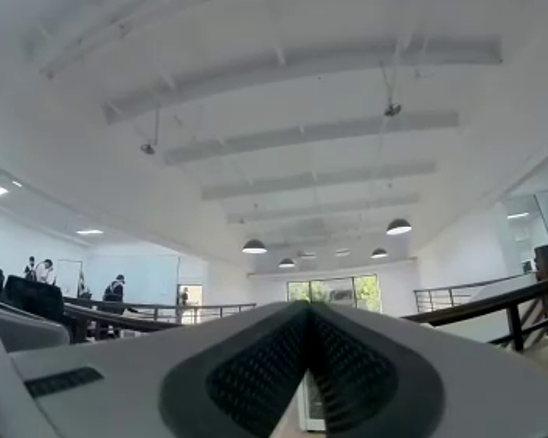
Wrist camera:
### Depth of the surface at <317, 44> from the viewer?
approx. 2.10 metres

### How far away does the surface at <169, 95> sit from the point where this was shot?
approx. 2.80 metres

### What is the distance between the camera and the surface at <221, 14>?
approx. 1.81 metres

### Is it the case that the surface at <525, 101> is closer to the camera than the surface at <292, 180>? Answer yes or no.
yes

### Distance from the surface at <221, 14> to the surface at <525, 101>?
approx. 3.48 metres

